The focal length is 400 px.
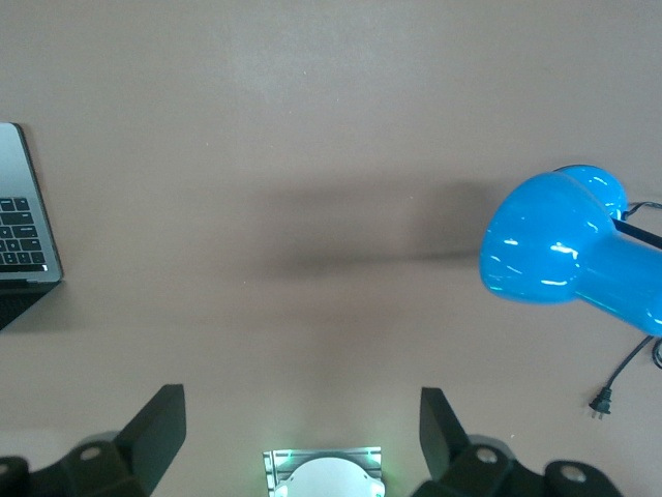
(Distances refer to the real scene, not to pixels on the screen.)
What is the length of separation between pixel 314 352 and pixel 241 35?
43.2 centimetres

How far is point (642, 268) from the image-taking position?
25.7 cm

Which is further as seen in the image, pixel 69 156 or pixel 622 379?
pixel 622 379

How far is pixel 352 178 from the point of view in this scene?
0.512 m

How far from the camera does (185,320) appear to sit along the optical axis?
582 mm

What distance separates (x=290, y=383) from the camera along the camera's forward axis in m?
0.620

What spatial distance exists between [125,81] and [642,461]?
3.194ft

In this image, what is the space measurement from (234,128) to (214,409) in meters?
0.435

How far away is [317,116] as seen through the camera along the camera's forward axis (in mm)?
487

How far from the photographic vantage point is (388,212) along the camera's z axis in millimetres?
527

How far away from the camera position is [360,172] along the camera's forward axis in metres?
0.510

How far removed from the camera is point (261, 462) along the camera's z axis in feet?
2.216

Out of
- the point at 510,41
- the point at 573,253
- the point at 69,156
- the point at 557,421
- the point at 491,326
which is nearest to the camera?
the point at 573,253

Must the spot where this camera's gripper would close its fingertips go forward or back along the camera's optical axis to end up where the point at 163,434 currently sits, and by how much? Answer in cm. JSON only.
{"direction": "back", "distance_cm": 3.4}

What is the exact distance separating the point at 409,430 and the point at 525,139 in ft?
1.557

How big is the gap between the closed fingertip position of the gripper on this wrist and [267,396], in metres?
0.503

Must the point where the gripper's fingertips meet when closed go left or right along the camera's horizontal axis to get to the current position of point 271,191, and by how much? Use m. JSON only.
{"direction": "left", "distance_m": 0.069}

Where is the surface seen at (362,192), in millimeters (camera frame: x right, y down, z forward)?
(37, -75, 518)

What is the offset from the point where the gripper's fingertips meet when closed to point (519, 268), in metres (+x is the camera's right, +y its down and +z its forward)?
(0.150, -0.046, 0.135)

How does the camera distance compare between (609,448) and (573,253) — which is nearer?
(573,253)

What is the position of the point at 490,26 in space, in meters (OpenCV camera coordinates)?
(0.180, -0.256, 0.454)

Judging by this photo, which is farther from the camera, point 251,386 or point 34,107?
point 251,386

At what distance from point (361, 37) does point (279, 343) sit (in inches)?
16.60

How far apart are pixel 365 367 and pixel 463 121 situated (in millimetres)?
374

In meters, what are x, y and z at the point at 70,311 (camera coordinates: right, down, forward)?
(-0.383, 0.089, 0.578)

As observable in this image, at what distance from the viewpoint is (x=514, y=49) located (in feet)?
1.514

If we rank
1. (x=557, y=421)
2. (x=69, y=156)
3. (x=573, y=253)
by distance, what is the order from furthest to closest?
1. (x=557, y=421)
2. (x=69, y=156)
3. (x=573, y=253)
